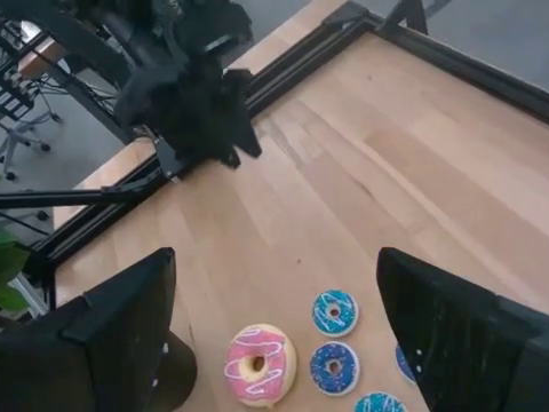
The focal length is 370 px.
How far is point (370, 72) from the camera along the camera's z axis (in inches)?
23.09

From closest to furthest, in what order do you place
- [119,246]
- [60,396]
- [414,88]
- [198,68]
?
[60,396] → [198,68] → [414,88] → [119,246]

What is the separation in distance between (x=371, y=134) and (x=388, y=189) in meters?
0.10

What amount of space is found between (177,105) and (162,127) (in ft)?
0.09

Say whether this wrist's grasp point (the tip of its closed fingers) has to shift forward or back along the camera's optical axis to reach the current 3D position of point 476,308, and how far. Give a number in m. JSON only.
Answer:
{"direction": "back", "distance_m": 0.038}

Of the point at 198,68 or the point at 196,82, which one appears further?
the point at 198,68

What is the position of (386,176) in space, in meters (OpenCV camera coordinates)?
(0.139, -0.037, 0.477)

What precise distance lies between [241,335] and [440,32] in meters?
1.86

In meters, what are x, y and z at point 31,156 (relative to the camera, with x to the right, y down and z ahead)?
(-2.260, -0.463, 3.261)

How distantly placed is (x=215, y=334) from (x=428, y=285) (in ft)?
1.36

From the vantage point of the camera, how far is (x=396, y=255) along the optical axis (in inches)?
3.99

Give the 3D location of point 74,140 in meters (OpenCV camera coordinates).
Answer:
(-1.718, -0.566, 3.051)

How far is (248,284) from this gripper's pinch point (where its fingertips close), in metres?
0.38

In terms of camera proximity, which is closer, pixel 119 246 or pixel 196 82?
pixel 196 82

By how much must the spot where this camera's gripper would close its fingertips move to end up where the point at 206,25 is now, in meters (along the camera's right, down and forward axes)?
(-0.064, -0.180, 0.218)

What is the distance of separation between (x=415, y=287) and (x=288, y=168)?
471 millimetres

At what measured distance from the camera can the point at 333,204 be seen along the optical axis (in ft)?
1.60

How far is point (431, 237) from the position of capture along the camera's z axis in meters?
0.41

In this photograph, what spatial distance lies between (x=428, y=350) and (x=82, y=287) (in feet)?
2.15

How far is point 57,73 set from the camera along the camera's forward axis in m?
1.75

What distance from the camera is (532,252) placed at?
364mm

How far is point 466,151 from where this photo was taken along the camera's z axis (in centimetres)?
44.8

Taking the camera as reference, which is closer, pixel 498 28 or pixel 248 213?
pixel 248 213

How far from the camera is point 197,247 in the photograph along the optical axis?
552mm

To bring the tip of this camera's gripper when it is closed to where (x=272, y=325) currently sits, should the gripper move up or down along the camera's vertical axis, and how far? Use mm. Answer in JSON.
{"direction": "down", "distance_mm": 121}

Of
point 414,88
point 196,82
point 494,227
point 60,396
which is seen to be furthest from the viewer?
point 414,88

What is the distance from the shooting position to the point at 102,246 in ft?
2.14
